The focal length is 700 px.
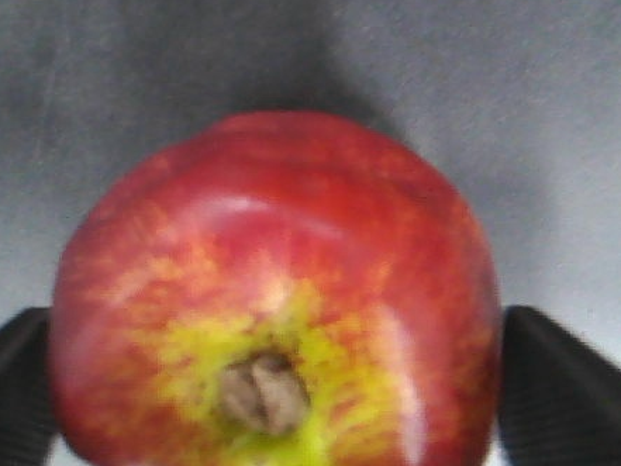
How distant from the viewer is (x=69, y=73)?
15.1cm

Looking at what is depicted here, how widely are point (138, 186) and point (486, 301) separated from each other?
0.054 metres

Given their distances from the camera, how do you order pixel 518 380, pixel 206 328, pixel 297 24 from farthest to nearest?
pixel 297 24 → pixel 518 380 → pixel 206 328

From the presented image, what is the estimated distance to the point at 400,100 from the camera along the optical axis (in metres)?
0.160

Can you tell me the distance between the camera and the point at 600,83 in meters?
0.158

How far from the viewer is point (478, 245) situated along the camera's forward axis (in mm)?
109

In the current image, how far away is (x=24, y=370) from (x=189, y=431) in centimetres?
2.8

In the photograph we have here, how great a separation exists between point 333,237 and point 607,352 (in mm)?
100

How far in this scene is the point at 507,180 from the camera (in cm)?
16.3

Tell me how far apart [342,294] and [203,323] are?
0.062ft

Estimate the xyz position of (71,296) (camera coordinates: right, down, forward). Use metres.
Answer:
(-0.034, 0.009, 0.100)

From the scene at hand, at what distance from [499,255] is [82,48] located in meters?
0.104

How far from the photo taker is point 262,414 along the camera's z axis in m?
0.093

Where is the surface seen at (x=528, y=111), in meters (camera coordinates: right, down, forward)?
(0.050, -0.028, 0.160)

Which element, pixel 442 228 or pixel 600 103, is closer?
pixel 442 228

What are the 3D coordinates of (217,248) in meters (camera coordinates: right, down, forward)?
(-0.012, 0.002, 0.092)

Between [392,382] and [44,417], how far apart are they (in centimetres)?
5.7

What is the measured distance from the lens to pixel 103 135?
6.27 inches

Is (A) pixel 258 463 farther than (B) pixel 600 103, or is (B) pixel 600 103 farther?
(B) pixel 600 103

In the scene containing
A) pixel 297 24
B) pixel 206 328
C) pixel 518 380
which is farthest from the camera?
pixel 297 24

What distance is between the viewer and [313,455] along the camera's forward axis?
0.094 metres

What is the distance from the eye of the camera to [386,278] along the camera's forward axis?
0.092 m

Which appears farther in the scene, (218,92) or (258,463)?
(218,92)
